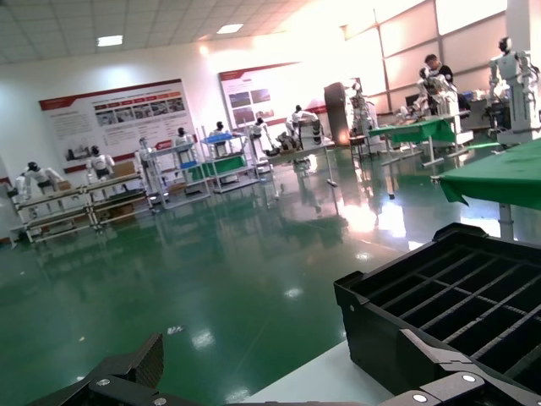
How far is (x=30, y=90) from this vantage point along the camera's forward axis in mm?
6373

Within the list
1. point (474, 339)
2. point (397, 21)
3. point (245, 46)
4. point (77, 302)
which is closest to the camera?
point (474, 339)

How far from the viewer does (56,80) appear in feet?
21.35

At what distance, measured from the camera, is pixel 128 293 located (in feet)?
10.78

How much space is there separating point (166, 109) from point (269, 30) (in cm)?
299.7

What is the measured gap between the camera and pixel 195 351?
2185 mm

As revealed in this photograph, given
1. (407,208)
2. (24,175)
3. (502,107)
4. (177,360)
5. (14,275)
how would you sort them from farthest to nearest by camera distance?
1. (24,175)
2. (502,107)
3. (14,275)
4. (407,208)
5. (177,360)

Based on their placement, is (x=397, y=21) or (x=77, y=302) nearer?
(x=77, y=302)

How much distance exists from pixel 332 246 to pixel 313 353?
1469 millimetres

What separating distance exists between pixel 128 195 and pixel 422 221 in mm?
5069

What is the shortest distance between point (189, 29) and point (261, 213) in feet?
14.19

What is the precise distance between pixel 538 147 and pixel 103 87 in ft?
23.88

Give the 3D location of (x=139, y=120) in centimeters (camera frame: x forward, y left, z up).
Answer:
(705.2, 275.5, 172.5)

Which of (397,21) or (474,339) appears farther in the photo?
(397,21)

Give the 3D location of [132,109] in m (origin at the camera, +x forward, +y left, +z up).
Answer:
(6.994, 2.879, 1.945)

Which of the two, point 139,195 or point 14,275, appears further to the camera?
point 139,195

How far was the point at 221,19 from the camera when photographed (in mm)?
6543

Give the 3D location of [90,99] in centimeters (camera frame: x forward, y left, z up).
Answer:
(670.5, 361.4, 207.8)

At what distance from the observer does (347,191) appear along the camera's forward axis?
16.405 ft

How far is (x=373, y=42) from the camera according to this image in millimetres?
7365

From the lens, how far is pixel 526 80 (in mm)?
4547

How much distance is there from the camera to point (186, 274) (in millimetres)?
3418

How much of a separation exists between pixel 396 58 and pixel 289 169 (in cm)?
331.9
